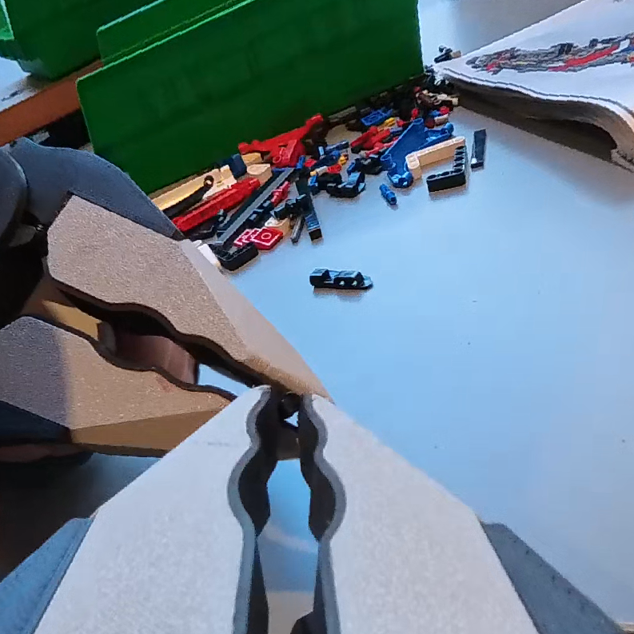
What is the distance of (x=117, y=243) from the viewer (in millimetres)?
183

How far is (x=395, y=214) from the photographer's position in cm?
42.9

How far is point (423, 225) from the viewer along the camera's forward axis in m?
0.408

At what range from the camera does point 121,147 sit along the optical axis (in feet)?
1.910

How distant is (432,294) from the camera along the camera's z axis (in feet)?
1.132

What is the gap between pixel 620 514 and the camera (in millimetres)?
208

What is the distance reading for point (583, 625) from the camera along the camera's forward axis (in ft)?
0.244

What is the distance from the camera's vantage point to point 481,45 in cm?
62.0
